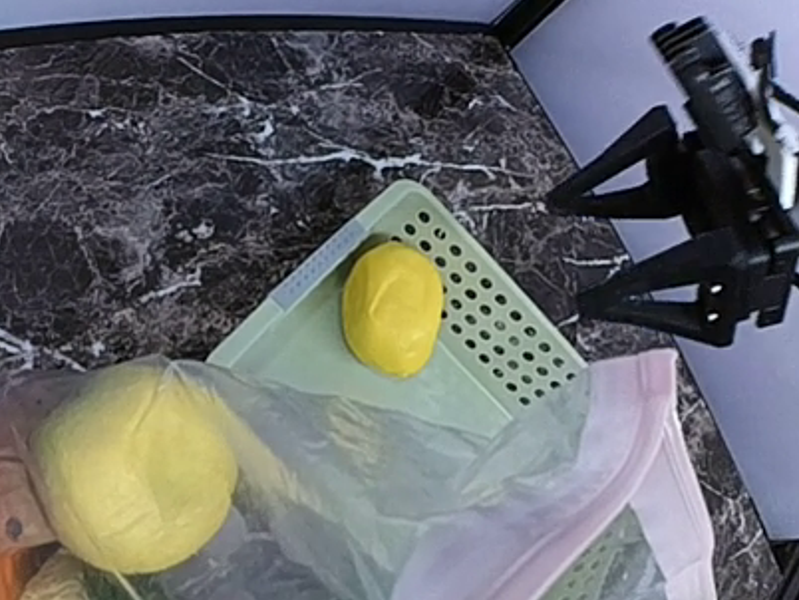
Q1. Jaw opening for the lemon at (394,293)? Report lengths in millimeters.
A1. 61

